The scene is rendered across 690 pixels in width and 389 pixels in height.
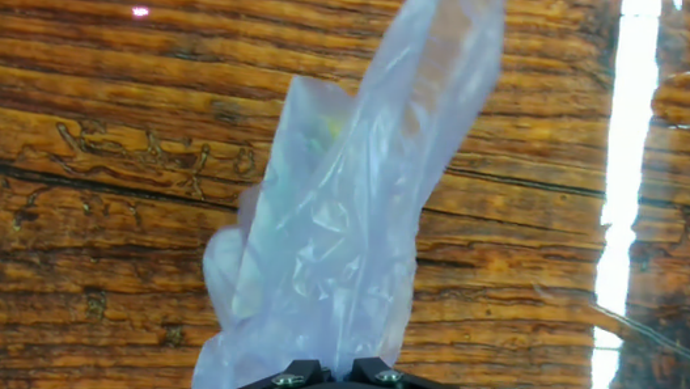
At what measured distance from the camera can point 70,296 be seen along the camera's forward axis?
556 mm

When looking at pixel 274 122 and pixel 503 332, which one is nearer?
pixel 274 122

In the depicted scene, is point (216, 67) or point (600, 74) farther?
point (600, 74)

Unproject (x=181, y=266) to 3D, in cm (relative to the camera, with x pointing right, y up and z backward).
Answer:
(-15.8, -7.0, -56.8)

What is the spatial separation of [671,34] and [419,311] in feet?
1.250

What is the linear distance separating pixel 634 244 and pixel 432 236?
220mm

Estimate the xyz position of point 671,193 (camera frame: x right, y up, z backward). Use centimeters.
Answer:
(34.4, 0.1, -63.0)

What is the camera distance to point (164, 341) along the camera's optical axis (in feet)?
1.878

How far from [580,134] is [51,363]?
1.867 feet

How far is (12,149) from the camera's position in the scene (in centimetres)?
53.8

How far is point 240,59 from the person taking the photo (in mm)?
558

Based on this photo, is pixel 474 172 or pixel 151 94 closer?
pixel 151 94

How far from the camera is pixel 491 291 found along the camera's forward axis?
0.613 meters

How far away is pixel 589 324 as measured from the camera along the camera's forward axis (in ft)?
2.070

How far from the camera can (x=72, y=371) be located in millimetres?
564

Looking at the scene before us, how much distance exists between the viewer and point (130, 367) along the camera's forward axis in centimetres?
57.0

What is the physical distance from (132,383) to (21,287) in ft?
0.452

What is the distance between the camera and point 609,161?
0.618 metres

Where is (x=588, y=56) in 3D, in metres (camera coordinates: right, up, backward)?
(0.245, 0.138, -0.604)

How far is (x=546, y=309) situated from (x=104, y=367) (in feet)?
1.482

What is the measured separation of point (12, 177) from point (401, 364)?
414mm
